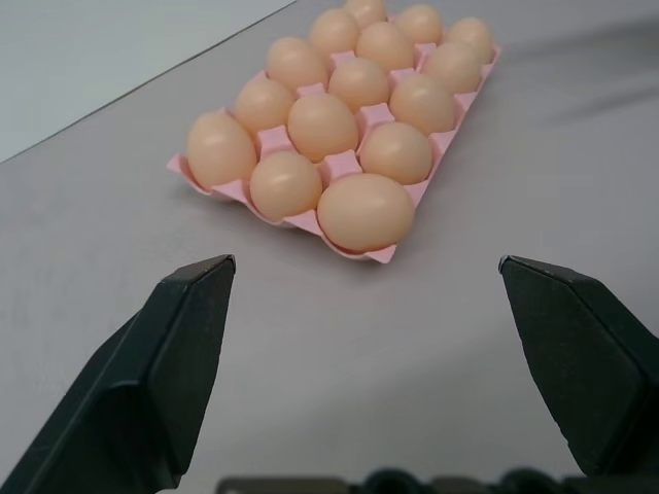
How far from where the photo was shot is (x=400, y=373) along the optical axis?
0.185 metres

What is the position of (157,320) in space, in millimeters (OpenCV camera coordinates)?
(-29, 12, 67)

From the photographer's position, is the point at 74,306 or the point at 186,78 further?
the point at 186,78

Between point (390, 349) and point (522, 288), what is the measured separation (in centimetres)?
10.6

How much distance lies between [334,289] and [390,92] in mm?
137

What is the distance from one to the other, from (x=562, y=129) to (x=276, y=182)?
220 millimetres

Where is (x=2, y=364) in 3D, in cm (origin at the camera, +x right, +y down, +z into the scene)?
(-15.3, 5.4, 18.7)

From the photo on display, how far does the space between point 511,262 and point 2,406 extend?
0.215 m

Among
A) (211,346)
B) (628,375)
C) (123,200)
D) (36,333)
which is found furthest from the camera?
(123,200)

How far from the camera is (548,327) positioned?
8.3 centimetres

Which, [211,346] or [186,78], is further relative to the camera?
[186,78]

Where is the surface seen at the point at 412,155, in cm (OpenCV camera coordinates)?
(4.4, -5.0, 21.5)

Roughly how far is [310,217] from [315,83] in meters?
0.106

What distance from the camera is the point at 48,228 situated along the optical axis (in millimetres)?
231

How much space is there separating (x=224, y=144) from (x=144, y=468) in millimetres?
181

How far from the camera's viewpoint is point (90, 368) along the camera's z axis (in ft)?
0.202

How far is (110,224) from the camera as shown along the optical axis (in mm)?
232

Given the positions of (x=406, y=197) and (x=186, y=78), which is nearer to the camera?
(x=406, y=197)

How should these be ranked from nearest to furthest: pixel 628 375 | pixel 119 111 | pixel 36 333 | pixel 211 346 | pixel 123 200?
pixel 628 375, pixel 211 346, pixel 36 333, pixel 123 200, pixel 119 111

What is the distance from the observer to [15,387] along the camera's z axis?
18.1 centimetres

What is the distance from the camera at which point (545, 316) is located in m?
0.084

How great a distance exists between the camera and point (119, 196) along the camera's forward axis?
0.801 ft

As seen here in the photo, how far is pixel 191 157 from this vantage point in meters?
0.220
